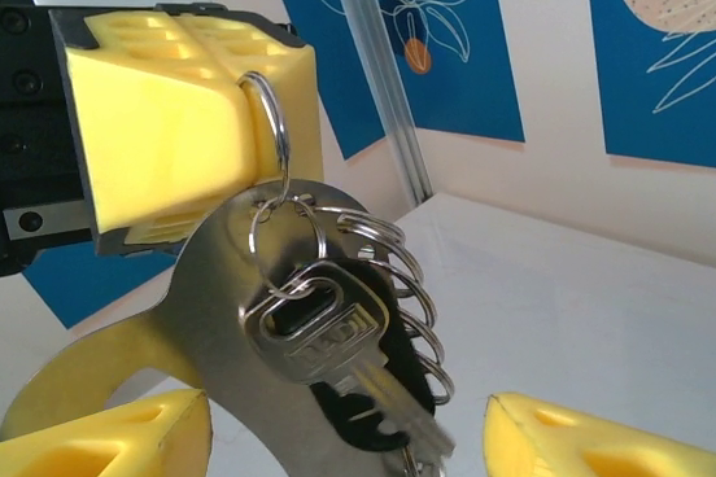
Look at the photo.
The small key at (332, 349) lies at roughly 4 in from the camera.
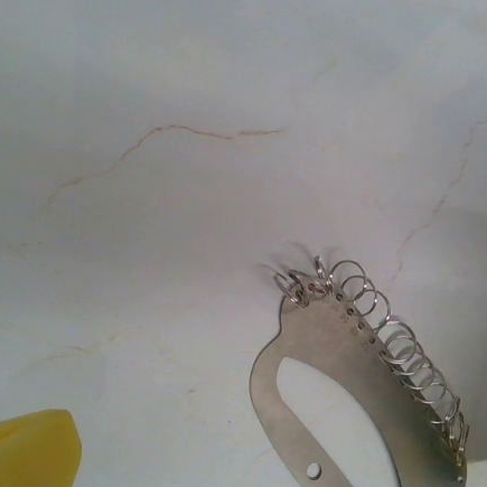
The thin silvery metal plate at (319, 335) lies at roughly 9 in from the camera.
